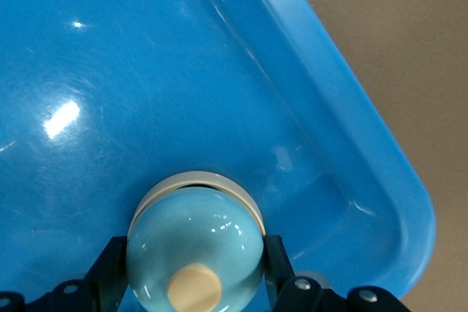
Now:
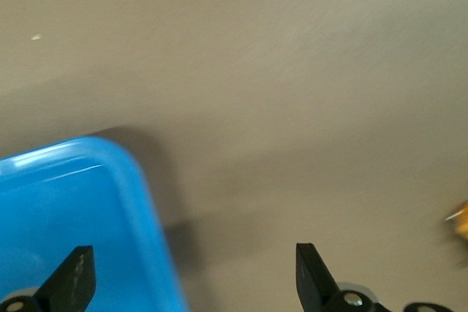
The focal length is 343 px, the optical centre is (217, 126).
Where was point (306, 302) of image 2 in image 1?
on the gripper
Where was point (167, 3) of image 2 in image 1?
out of view
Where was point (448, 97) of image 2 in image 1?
out of view
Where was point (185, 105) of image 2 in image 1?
out of view
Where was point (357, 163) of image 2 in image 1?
out of view
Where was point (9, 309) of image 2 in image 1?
on the gripper
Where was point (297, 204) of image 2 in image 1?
out of view
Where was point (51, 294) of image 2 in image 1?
on the gripper
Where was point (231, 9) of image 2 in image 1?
out of view
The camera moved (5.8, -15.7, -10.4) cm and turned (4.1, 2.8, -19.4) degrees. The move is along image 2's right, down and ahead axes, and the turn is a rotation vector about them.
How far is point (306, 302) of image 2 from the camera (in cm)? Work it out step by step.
In image 1: it moves with the camera, so can't triangulate
Depth ≈ 13.0 cm
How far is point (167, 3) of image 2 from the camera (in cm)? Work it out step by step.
In image 1: out of view, so can't triangulate
Depth ≈ 23.5 cm
